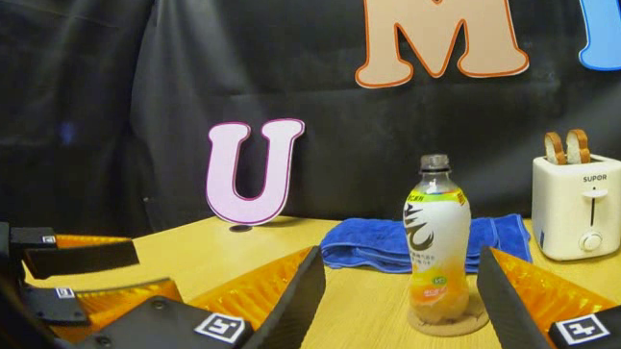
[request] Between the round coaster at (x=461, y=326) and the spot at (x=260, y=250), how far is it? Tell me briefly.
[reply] Best guess: 43.2 centimetres.
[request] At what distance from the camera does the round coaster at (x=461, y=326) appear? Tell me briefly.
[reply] 27.9 centimetres from the camera.
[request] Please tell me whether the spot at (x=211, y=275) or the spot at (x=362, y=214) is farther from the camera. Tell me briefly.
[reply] Farther: the spot at (x=362, y=214)
